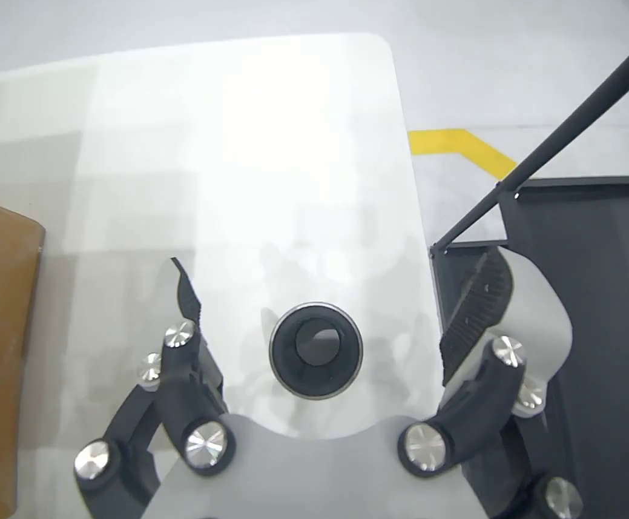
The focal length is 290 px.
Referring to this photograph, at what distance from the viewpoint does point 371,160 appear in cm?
25.5

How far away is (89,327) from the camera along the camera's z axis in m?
0.23

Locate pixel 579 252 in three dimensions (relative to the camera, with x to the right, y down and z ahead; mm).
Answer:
(445, -11, 439)

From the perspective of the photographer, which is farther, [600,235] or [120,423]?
[600,235]

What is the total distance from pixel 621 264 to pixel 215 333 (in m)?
0.63

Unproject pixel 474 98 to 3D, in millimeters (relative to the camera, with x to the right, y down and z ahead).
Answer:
(606, -612, 1010)

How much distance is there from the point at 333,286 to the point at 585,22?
1863 mm

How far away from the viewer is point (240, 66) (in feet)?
0.94

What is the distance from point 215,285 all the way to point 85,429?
5.71 inches

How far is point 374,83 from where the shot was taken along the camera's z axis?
275mm

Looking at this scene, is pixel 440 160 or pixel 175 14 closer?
pixel 440 160

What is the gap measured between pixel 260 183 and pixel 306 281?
0.315 ft

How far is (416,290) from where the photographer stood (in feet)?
0.76

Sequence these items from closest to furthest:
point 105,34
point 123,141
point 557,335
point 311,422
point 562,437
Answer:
point 557,335 → point 311,422 → point 123,141 → point 562,437 → point 105,34

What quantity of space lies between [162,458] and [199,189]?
0.21 meters

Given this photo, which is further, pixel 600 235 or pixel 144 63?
pixel 600 235

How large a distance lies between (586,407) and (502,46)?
135.1 cm

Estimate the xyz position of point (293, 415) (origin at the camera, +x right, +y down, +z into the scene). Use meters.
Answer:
(-0.016, 0.115, 0.214)

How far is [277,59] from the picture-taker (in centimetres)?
28.7

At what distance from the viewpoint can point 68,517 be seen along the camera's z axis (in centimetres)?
20.6

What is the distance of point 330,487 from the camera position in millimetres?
51

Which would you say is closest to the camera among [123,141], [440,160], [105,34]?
[123,141]

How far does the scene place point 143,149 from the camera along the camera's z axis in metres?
0.27
